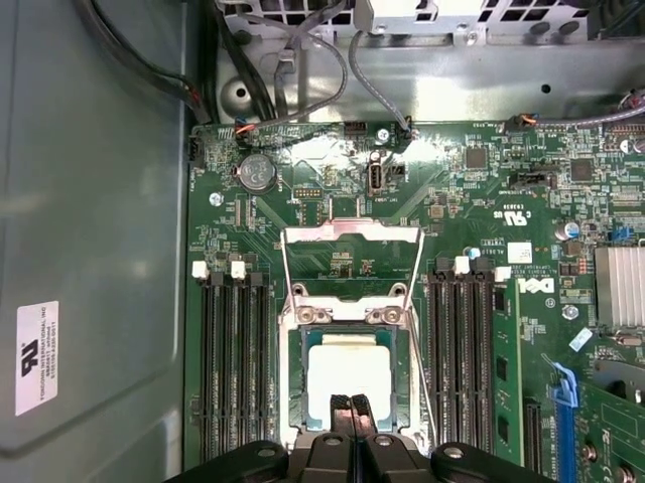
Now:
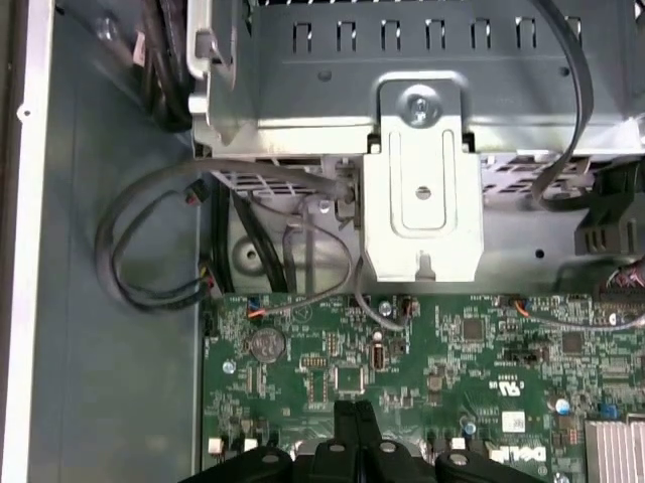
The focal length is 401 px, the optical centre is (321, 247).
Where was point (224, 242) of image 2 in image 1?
[212, 80]
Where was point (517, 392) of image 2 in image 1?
[523, 222]
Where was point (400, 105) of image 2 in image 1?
out of view
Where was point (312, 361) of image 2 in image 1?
[305, 192]
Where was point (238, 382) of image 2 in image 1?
[225, 216]
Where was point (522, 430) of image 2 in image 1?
[529, 261]
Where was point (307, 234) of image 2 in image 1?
[301, 70]
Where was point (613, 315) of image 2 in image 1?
[624, 142]
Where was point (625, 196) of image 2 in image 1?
out of view
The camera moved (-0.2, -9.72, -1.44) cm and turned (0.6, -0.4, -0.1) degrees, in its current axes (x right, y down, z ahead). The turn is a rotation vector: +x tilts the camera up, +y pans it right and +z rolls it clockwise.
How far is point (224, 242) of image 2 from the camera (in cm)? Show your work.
Match in image 1: (212, 80)
Lens distortion: small
Without the rotation = (212, 80) rotated by (-0.6, 0.4, 0.1) degrees = (216, 85)
Shift in y = 85 - 242 = -157 px
Pixels from centre = 85 - 247 = -162 px
Depth = (focal length * move down - pixels from centre * move ahead) / shift = (401 * (-9.72) - (-162) * (-1.44)) / (-157) = (-3897.72 - 233.28) / (-157) = -4131 / (-157) = 26.3 cm
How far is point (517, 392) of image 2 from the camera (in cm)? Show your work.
Match in image 1: (523, 222)
Lens distortion: small
Without the rotation = (523, 222) rotated by (-0.6, 0.4, 0.1) degrees = (526, 226)
Shift in y = 226 - 392 = -166 px
Pixels from centre = 226 - 247 = -21 px
Depth = (focal length * move down - pixels from centre * move ahead) / shift = (401 * (-9.72) - (-21) * (-1.44)) / (-166) = (-3897.72 - 30.24) / (-166) = -3927.96 / (-166) = 23.7 cm
